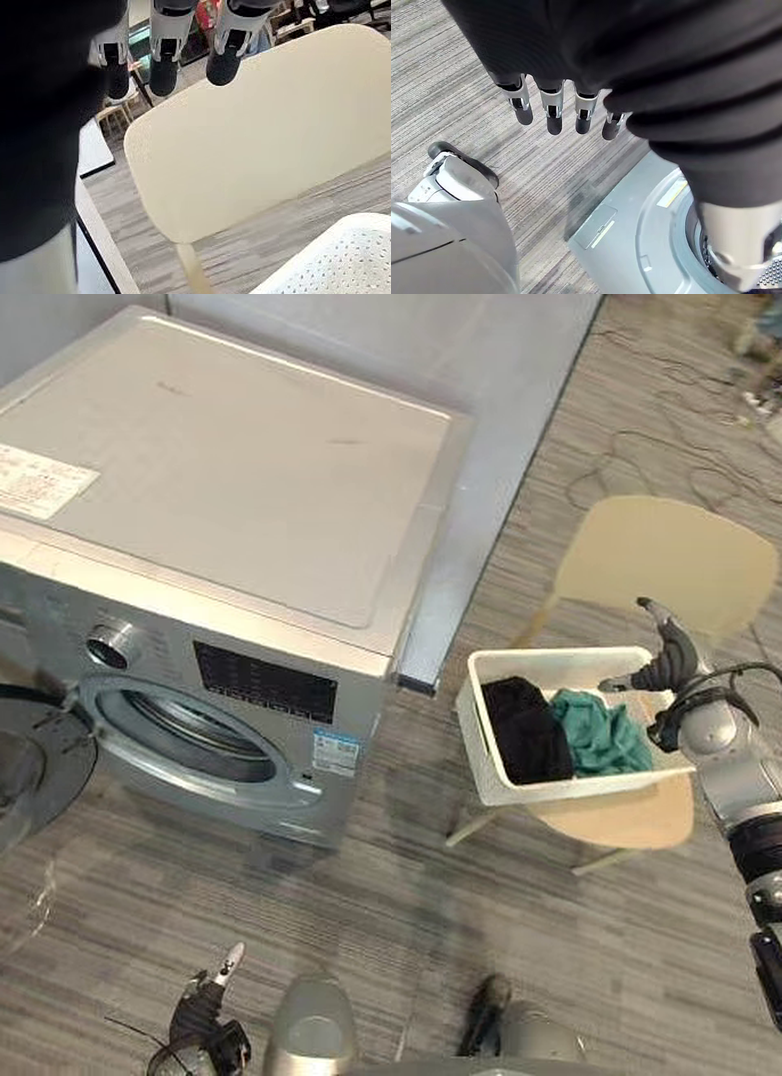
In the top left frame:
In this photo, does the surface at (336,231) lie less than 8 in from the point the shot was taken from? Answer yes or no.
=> No
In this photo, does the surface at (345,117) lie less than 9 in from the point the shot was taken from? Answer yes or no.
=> No
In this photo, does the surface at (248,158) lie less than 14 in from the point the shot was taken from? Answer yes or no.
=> No
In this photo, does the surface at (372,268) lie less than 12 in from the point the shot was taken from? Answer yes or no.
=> No
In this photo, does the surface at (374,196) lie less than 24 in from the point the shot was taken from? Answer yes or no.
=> No
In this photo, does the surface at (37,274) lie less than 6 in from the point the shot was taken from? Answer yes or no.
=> Yes
